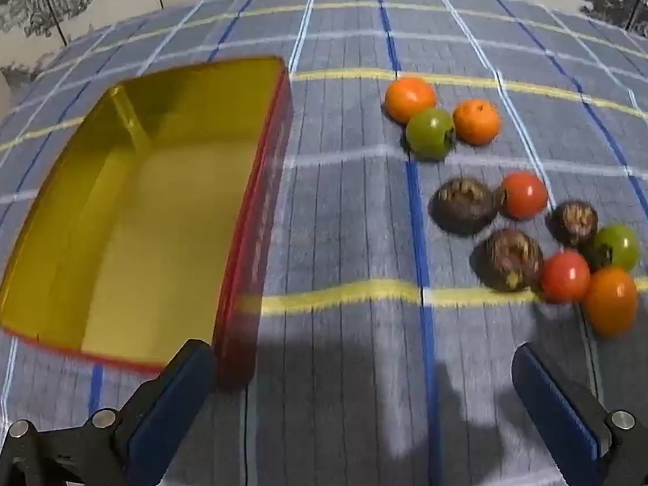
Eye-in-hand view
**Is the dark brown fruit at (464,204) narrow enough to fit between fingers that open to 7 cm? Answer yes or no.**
yes

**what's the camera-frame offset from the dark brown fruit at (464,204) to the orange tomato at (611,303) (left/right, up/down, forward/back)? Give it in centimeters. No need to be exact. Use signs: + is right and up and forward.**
8, -6, -4

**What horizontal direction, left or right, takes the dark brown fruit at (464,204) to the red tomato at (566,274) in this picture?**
right

